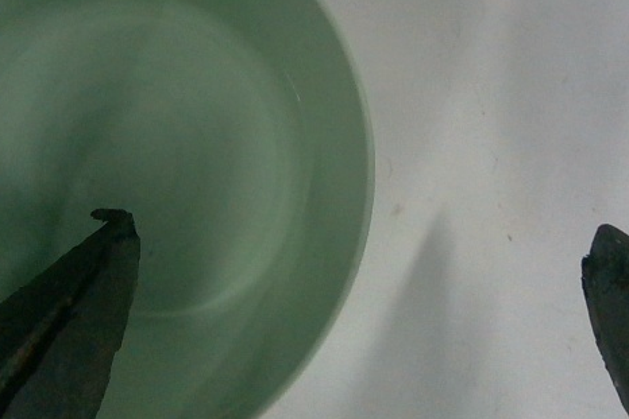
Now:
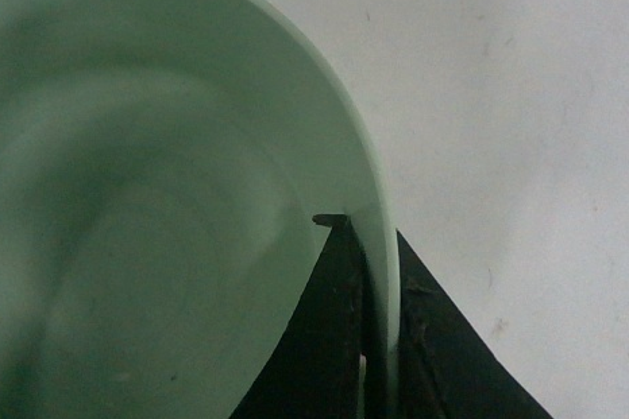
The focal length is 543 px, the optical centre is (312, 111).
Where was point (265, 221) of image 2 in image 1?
[194, 111]
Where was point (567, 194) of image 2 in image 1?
[459, 100]
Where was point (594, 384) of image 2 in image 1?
[478, 260]
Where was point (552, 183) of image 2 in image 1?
[446, 90]
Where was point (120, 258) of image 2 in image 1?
[70, 144]
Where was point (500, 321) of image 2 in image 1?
[397, 206]
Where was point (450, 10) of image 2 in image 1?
out of view
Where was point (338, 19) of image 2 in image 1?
out of view
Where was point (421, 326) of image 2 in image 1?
on the gripper
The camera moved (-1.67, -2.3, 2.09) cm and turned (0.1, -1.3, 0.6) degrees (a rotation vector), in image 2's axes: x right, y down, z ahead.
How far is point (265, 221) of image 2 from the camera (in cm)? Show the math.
Same point in image 1: (194, 111)
Lens distortion: small
Without the rotation = (194, 111) rotated by (-0.1, 1.3, -0.6) degrees = (207, 113)
Shift in y = 113 - 221 = -108 px
Pixels from centre = 113 - 111 = 2 px
Depth = (focal length · move down - pixels from centre · move ahead) / shift = (543 · (-2.3) - 2 · 2.09) / (-108) = (-1248.9 - 4.18) / (-108) = -1253.08 / (-108) = 11.6 cm
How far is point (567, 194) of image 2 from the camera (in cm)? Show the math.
Same point in image 1: (459, 100)
Lens distortion: small
Without the rotation = (459, 100) rotated by (-0.1, 1.3, -0.6) degrees = (472, 99)
Shift in x = 472 - 567 = -95 px
Pixels from centre = 472 - 312 = 160 px
Depth = (focal length · move right - pixels from centre · move ahead) / shift = (543 · (-1.67) - 160 · 2.09) / (-95) = (-906.81 - 334.4) / (-95) = -1241.21 / (-95) = 13.1 cm
